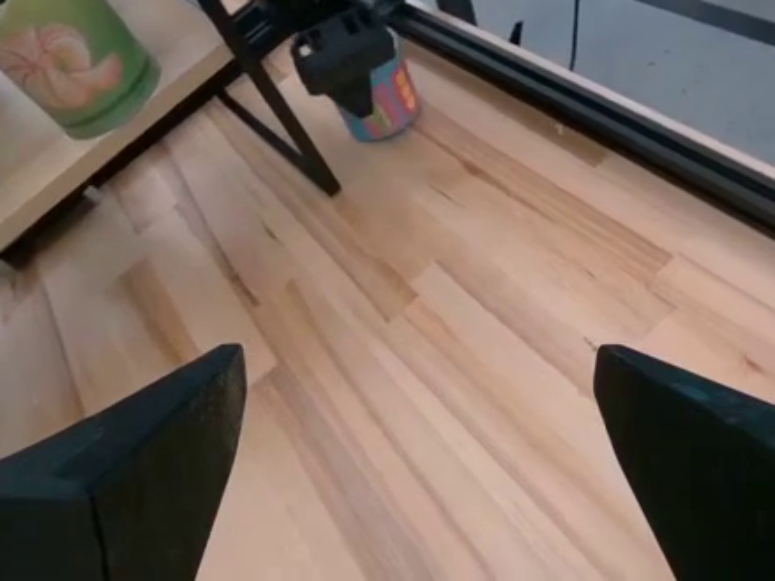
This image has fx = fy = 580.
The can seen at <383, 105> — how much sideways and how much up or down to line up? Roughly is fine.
Left 0 cm, up 2 cm.
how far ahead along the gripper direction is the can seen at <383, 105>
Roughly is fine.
About 34 cm.
